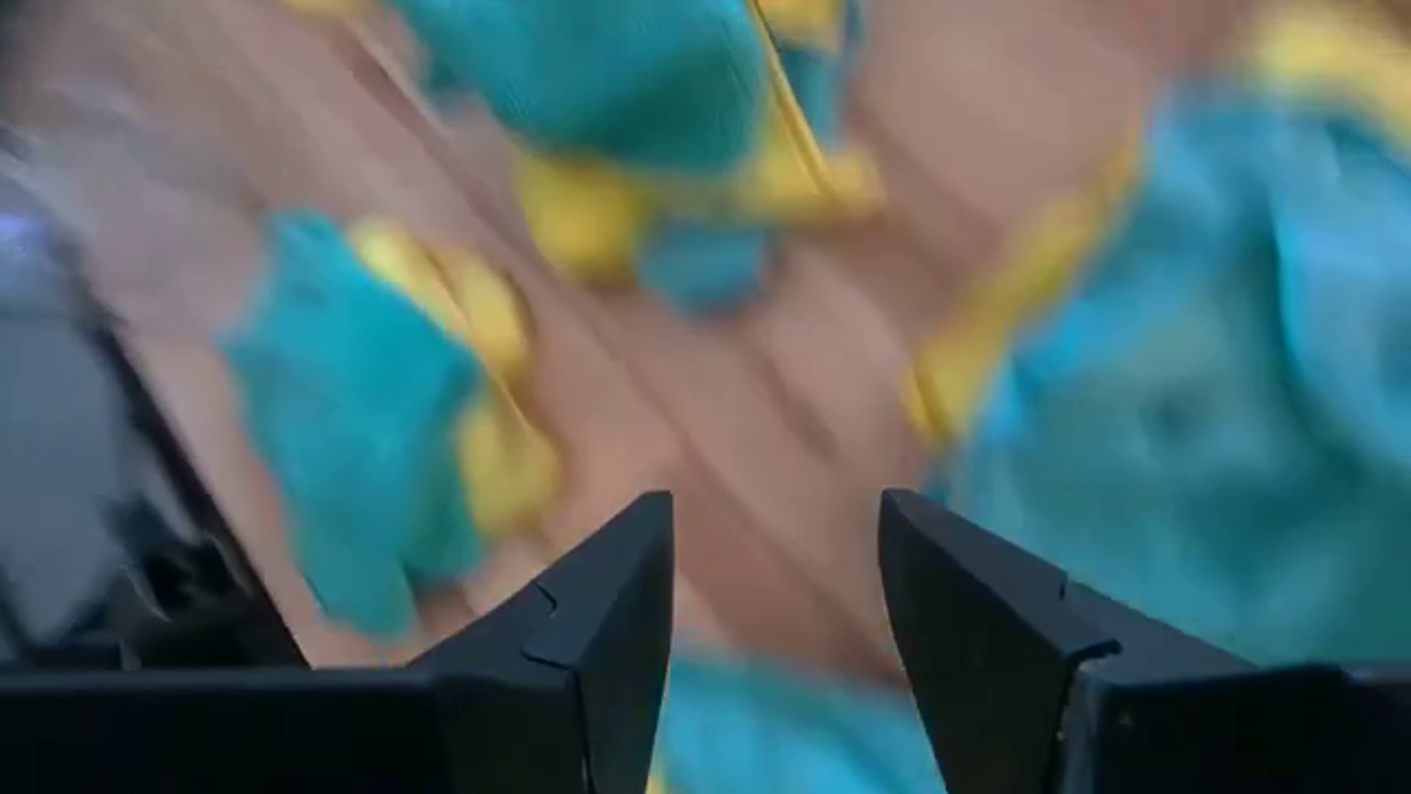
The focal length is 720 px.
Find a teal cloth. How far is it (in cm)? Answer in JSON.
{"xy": [356, 378], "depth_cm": 29.2}
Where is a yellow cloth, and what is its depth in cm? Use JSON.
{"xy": [448, 283], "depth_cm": 33.7}
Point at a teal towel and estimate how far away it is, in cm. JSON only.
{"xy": [772, 731], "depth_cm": 25.1}
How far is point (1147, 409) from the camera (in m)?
0.20
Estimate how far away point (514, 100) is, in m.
0.26
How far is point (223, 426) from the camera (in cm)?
38.7
